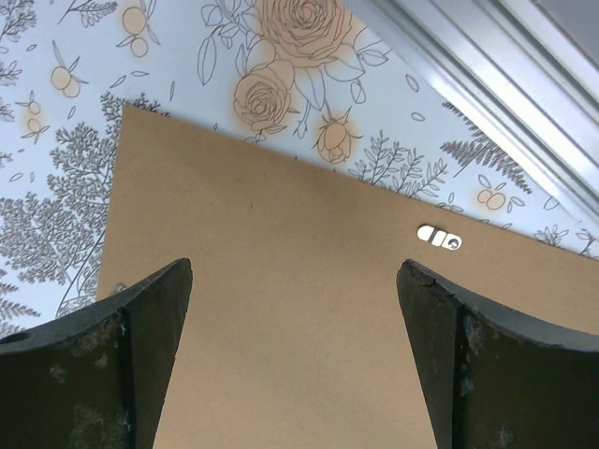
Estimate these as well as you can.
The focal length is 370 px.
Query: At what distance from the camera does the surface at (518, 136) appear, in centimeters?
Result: 16.7 centimeters.
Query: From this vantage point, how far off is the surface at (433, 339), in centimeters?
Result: 11.2 centimeters.
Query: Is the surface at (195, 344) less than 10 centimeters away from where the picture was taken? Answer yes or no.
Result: No.
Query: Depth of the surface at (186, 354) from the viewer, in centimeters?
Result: 23.0 centimeters.
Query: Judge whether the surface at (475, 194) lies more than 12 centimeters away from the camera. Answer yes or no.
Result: Yes.
